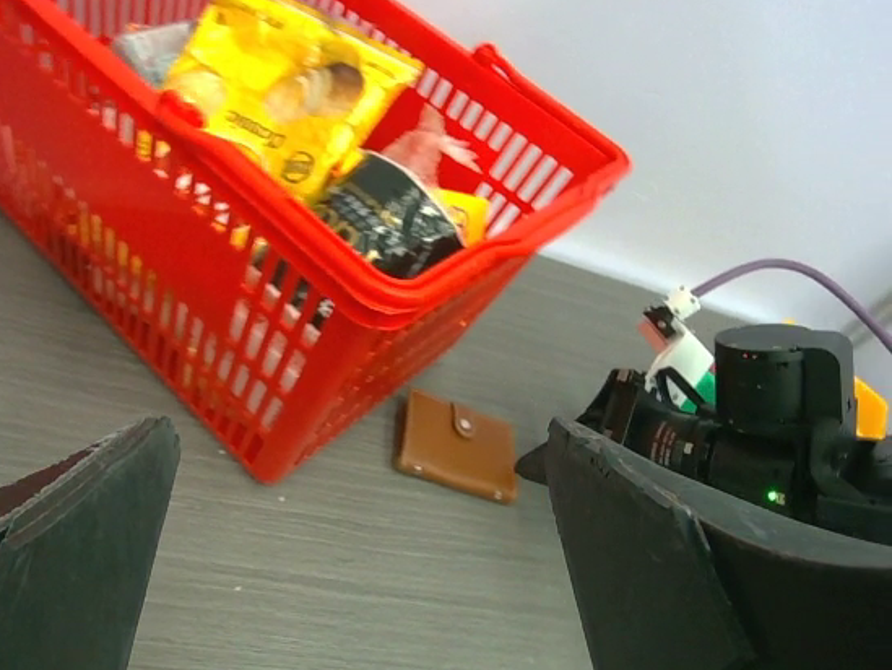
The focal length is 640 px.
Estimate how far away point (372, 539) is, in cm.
46.1
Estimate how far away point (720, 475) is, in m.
0.399
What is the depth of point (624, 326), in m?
0.774
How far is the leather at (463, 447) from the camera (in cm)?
55.9
